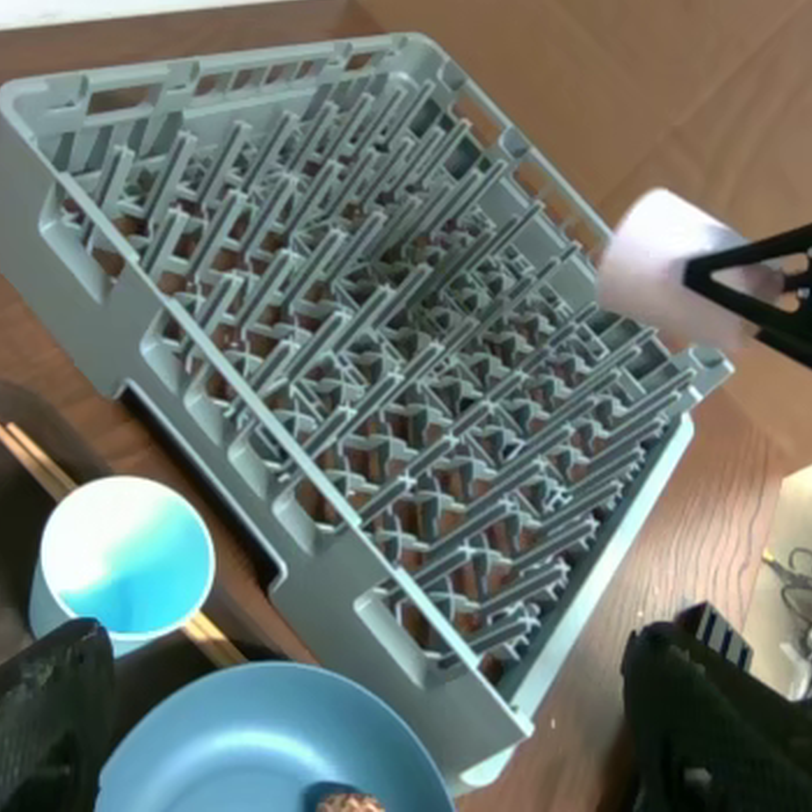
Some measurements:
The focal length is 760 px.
Measured against the claw, the light-blue cup lies left.
Lining my fingers up with the plate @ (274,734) takes a sideways move of 5.4 cm left.
The approach depth from the fingertips to the plate is about 20.9 cm.
The distance from the camera to the light-blue cup is 39.1 cm.
